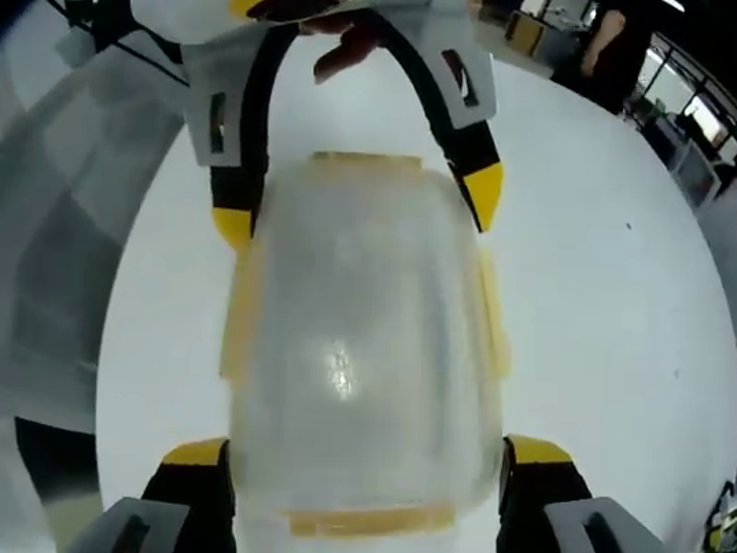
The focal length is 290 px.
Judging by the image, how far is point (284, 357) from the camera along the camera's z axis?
4.99 inches

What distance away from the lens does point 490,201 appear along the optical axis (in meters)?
0.131

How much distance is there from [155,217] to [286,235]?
0.536 ft

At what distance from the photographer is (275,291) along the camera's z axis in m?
0.139

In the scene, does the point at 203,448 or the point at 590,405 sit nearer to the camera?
the point at 203,448

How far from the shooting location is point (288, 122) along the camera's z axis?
0.906 feet

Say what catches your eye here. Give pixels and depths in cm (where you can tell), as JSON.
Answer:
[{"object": "container", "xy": [360, 358], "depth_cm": 12.7}, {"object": "person", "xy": [607, 36]}, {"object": "chair", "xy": [45, 281]}]

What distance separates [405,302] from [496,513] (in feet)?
0.531

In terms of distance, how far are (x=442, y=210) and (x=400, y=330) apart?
76 mm

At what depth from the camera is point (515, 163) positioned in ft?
0.942

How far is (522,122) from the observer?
13.52 inches

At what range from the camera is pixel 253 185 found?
12.7cm

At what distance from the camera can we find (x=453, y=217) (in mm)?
164

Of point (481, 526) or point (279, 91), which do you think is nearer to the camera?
point (481, 526)

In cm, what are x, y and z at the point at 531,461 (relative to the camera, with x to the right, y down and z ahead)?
(5.5, 6.0, 7.1)

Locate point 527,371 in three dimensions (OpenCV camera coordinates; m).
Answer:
(0.117, 0.067, 0.182)

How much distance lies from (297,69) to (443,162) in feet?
0.924

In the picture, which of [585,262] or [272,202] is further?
[585,262]
